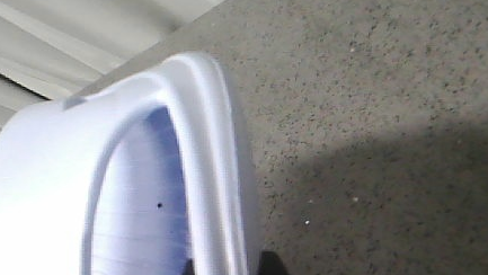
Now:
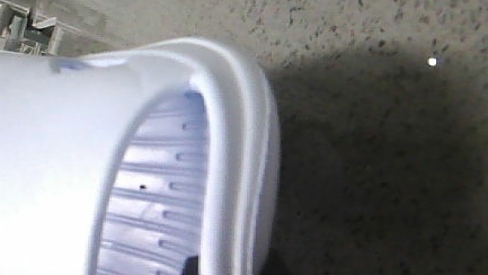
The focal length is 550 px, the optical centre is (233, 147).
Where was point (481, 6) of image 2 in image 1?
[301, 162]
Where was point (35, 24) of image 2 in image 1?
out of view
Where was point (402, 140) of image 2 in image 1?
[276, 221]
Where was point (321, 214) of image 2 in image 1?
hidden
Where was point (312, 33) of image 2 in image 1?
hidden
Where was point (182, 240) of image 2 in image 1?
hidden
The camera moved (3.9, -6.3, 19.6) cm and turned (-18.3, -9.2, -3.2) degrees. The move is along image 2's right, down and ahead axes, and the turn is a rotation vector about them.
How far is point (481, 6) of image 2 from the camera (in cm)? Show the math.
In image 1: (301, 162)
Lens distortion: small
With the camera's turn undone = (301, 162) rotated by (18.3, 9.2, 3.2) degrees = (403, -15)
Parallax in x = 403 - 481 = -78 px
Pixels from centre = 403 - 233 = 170 px
Depth = (focal length · move right - pixels from centre · move ahead) / parallax = (550 · 3.9 - 170 · 19.6) / (-78) = (2145 - 3332) / (-78) = -1187 / (-78) = 15.2 cm
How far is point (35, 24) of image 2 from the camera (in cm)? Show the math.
In image 1: out of view, so can't triangulate
Depth by eye ≈ 94.6 cm
